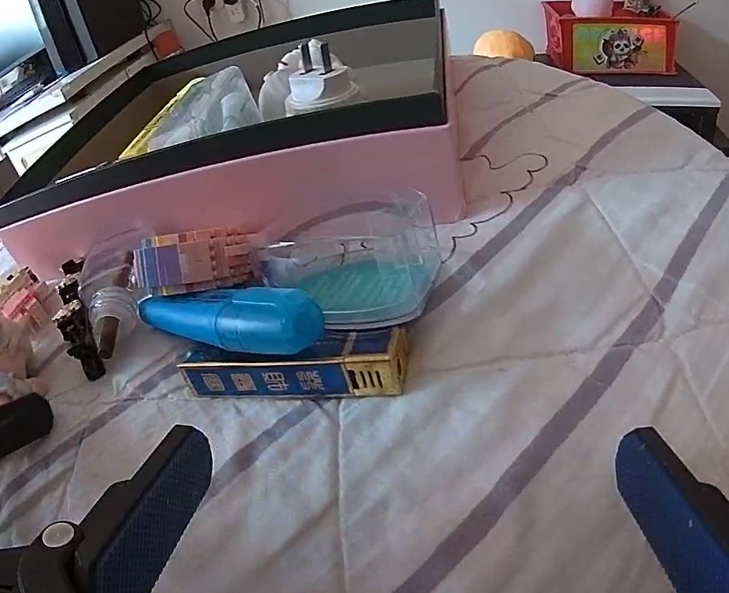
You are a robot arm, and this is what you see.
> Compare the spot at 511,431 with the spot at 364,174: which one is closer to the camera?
The spot at 511,431 sits closer.
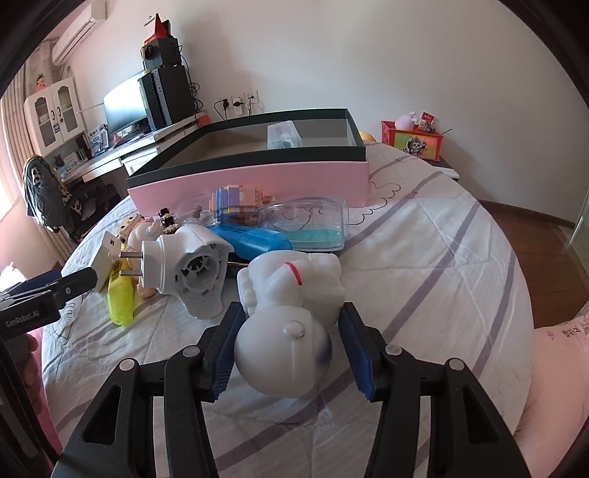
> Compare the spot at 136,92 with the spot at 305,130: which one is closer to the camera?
The spot at 305,130 sits closer.
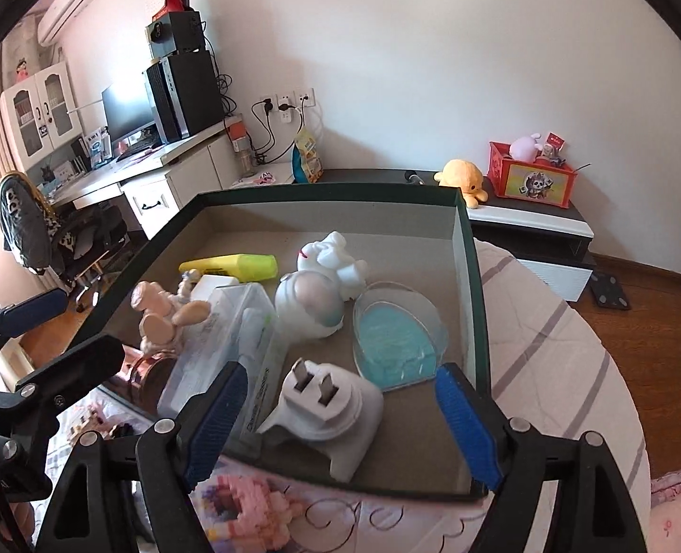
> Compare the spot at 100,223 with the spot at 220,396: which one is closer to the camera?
The spot at 220,396 sits closer.
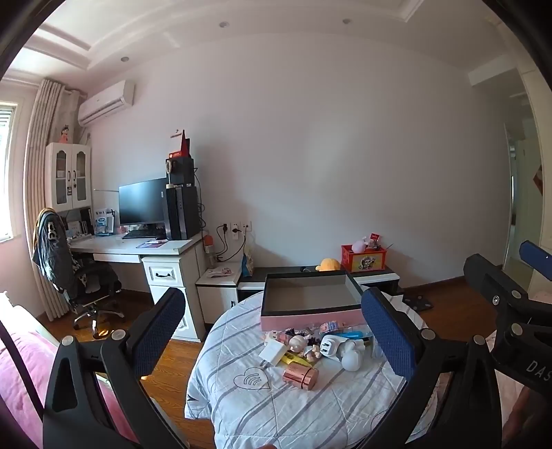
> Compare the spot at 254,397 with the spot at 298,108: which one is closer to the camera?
The spot at 254,397 sits closer.
